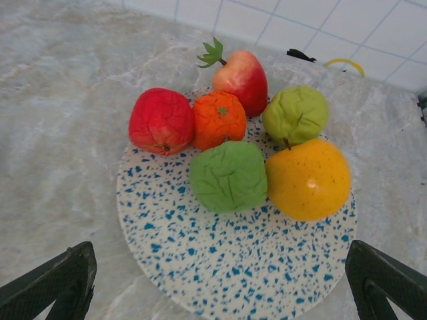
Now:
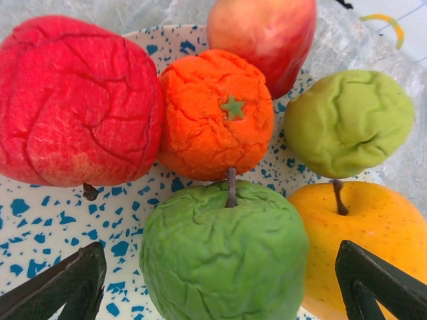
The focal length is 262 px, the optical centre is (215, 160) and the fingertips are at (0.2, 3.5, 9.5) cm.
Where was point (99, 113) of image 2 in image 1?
[169, 113]
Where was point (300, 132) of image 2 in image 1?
[268, 123]
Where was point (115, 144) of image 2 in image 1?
[174, 124]
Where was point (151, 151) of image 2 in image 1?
[189, 130]
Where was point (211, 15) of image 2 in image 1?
[212, 79]
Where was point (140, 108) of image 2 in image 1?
[183, 113]
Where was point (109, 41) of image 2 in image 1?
[170, 92]
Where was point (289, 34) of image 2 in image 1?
[246, 78]
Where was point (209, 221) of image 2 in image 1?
[212, 150]
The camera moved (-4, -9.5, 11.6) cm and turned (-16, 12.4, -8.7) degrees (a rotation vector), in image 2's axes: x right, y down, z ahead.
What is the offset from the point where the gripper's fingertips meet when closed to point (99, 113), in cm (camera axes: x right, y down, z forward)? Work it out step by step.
In image 1: (169, 113)
Lens distortion: small
Corrected for the turn = (169, 113) rotated by (16, -12.4, 8.7) degrees = (114, 12)
Disparity in y = 12 − 113 = -101 px
Pixels from centre = 12 − 160 = -148 px
Depth = (focal length × move down − pixels from centre × move ahead) ÷ disparity = (262 × (-9.5) − (-148) × 11.6) ÷ (-101) = (-2489 − (-1716.8)) ÷ (-101) = -772.2 ÷ (-101) = 7.6 cm
Right of the camera = (x − centre x) × depth ÷ focal length = (99 − 215) × 7.6 ÷ 262 = -3.4 cm
Down from the camera = (y − centre y) × depth ÷ focal length = (113 − 160) × 7.6 ÷ 262 = -1.4 cm
Offset = (right, down, depth) − fingertips = (-3.4, -1.4, 7.6) − (0.2, 3.5, 9.5) = (-3.6, -4.9, -1.9) cm
Between the fingers? no
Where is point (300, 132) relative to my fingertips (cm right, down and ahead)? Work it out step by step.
In image 1: (268, 123)
Lens distortion: small
Corrected for the turn = (268, 123) rotated by (16, -12.4, 8.7) degrees = (223, 50)
Disparity in y = 50 − 132 = -82 px
Pixels from centre = 50 − 160 = -110 px
Depth = (focal length × move down − pixels from centre × move ahead) ÷ disparity = (262 × (-9.5) − (-110) × 11.6) ÷ (-82) = (-2489 − (-1276)) ÷ (-82) = -1213 ÷ (-82) = 14.8 cm
Right of the camera = (x − centre x) × depth ÷ focal length = (300 − 215) × 14.8 ÷ 262 = 4.8 cm
Down from the camera = (y − centre y) × depth ÷ focal length = (132 − 160) × 14.8 ÷ 262 = -1.6 cm
Offset = (right, down, depth) − fingertips = (4.8, -1.6, 14.8) − (0.2, 3.5, 9.5) = (4.6, -5.1, 5.3) cm
Between the fingers? no
